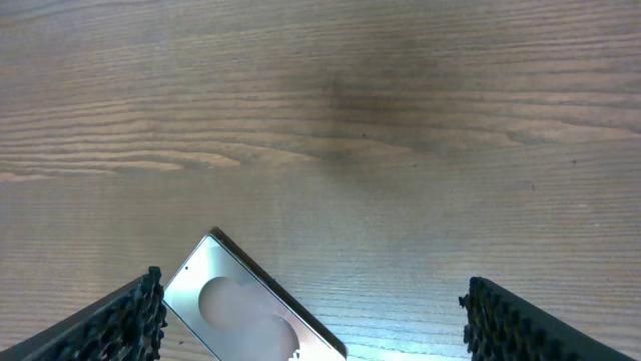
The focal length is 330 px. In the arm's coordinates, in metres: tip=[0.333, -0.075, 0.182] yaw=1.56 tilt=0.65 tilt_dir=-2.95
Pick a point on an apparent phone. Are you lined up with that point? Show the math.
Apparent phone: pixel (245, 317)
Spot straight below the gripper: (353, 259)
Gap right in the picture ≈ -0.093 m
Gap up in the picture ≈ -0.050 m
Picture right, in the arm's axes = (cos(yaw), sin(yaw)) = (cos(1.56), sin(1.56)) = (0.011, 1.000)
Picture up, in the arm's axes = (-sin(yaw), cos(yaw)) = (-1.000, 0.011)
Move = gap right · picture right + gap up · picture up = -0.093 · (0.011, 1.000) + (-0.050) · (-1.000, 0.011) = (0.049, -0.094) m
Goal = tip + move = (0.333, -0.075) + (0.049, -0.094) = (0.382, -0.169) m
Distance to move = √(0.049² + (-0.094)²) = 0.106 m
Lined up (within 0.02 m)? 0.106 ≥ 0.02, so no
